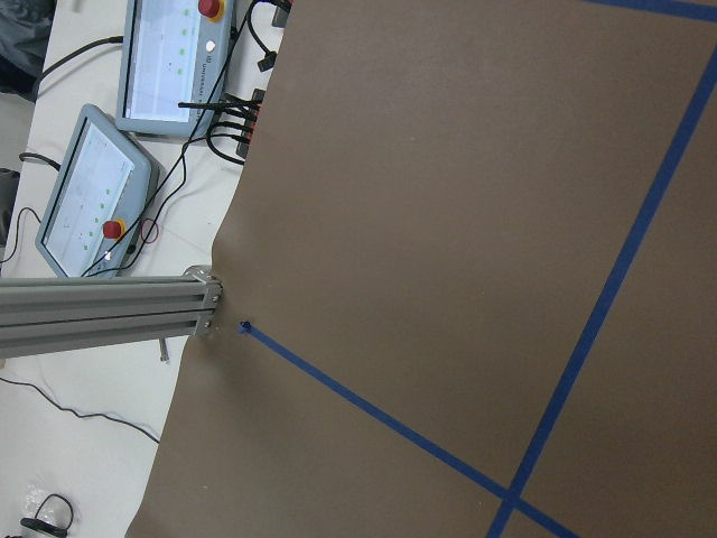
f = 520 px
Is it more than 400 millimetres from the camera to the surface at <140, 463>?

Yep

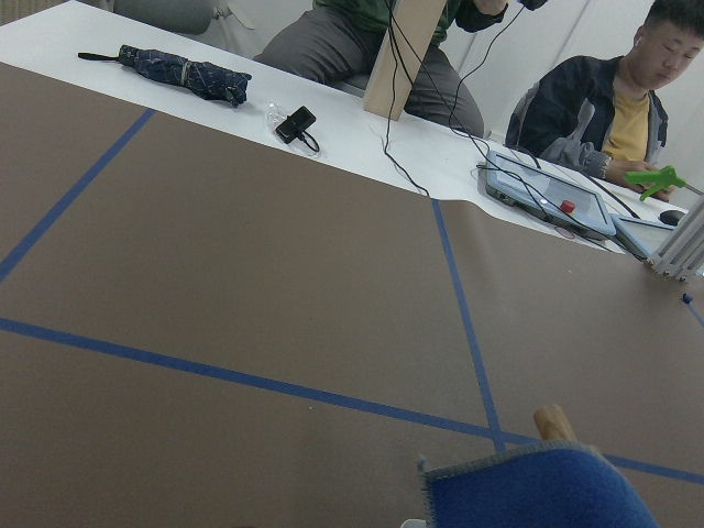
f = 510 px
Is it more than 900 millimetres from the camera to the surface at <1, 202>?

Nope

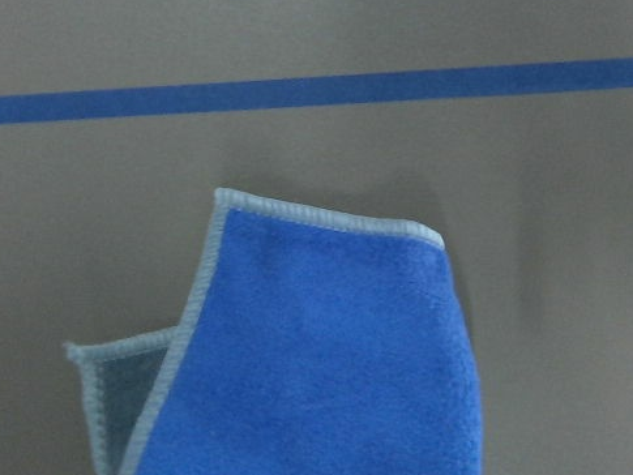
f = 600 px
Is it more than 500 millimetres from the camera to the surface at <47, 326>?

Nope

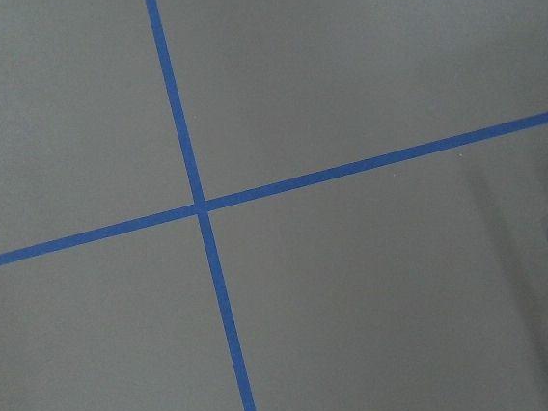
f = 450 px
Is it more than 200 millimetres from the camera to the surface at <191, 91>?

Yep

